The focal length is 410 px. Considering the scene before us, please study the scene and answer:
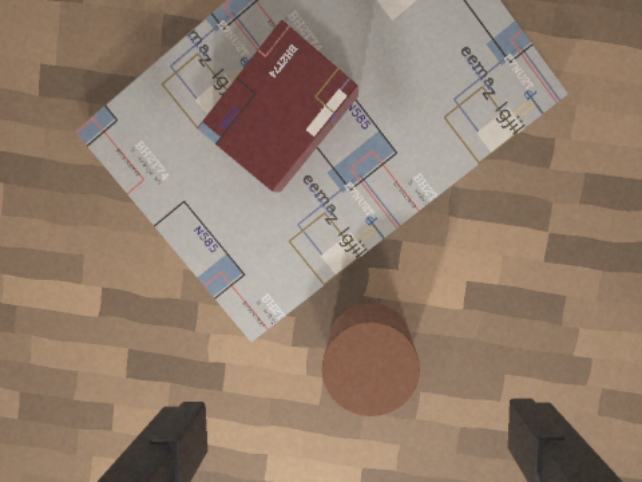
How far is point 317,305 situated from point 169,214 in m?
0.106

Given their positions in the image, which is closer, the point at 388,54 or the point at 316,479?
the point at 388,54

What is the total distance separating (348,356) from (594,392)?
0.171m

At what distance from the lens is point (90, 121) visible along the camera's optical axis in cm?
25.8

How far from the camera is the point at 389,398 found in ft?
0.744

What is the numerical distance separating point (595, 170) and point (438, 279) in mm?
119

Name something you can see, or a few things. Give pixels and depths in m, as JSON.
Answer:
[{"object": "box", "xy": [280, 107], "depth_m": 0.221}, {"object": "cylinder", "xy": [371, 360], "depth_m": 0.226}, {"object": "book", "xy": [359, 173], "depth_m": 0.244}]

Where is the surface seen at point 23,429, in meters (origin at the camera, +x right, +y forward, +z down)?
(-0.199, 0.300, 0.127)

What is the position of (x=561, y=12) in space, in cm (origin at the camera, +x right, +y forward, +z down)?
(14.5, 23.7, -13.8)

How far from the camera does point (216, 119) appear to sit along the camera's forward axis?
225 mm

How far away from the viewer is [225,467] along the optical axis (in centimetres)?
28.8

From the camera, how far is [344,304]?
0.269m

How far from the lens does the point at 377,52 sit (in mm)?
236

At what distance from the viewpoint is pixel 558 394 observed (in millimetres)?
259

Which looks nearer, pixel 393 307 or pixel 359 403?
pixel 359 403

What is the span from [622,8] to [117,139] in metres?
0.312

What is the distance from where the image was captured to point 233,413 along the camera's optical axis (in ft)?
0.931
